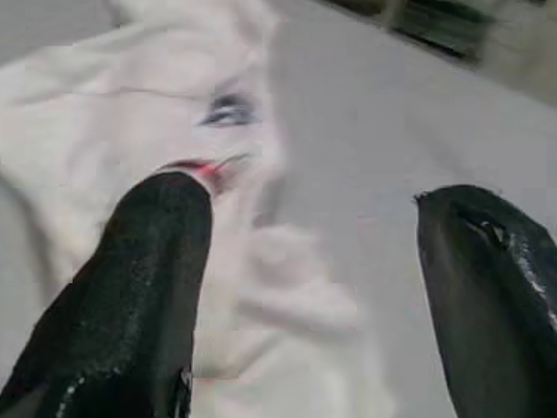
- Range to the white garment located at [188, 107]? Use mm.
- About 337 millimeters.
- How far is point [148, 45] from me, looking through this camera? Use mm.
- About 390 millimeters.
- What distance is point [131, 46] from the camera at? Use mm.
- About 391 millimeters.
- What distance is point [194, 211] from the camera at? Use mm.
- About 87 millimeters.
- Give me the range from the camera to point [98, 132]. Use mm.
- About 311 millimeters.
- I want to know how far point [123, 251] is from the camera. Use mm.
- About 73 millimeters.
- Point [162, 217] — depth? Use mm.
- About 79 millimeters.
